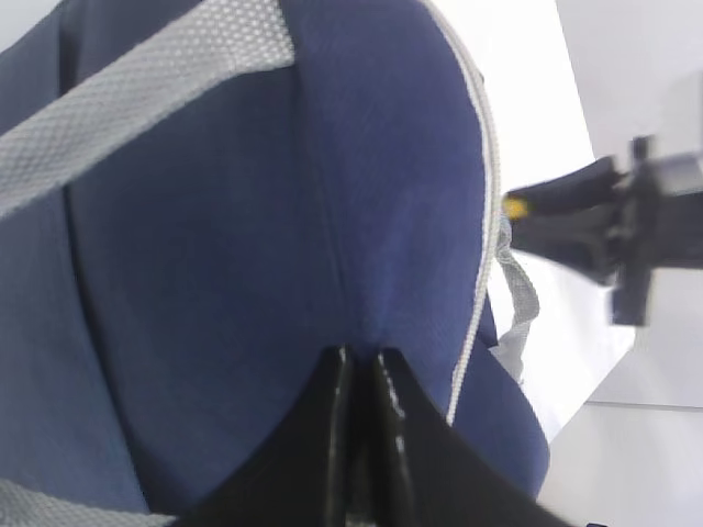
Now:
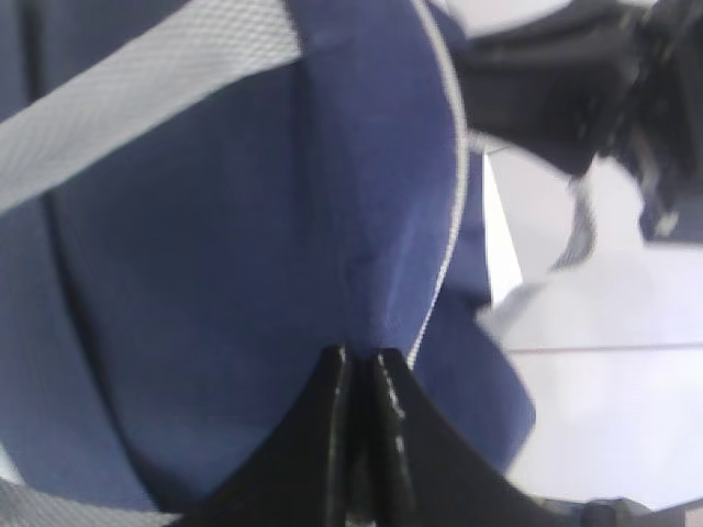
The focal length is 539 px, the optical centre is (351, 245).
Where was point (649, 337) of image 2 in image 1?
out of view
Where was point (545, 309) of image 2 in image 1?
[661, 367]
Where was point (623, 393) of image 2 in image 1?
out of view
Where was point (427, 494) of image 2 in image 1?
on the gripper
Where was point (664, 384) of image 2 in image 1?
out of view
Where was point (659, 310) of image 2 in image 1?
out of view
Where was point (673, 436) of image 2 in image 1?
out of view
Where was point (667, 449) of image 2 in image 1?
out of view
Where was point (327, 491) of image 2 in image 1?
on the gripper
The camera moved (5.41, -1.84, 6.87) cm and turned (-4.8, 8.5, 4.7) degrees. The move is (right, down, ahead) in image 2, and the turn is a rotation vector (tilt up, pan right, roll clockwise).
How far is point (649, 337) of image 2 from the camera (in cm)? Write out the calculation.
Same point in image 1: out of view, so can't triangulate
Estimated depth ≈ 73.3 cm
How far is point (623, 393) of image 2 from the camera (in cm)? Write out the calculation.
Same point in image 1: out of view, so can't triangulate
Estimated depth ≈ 76.3 cm
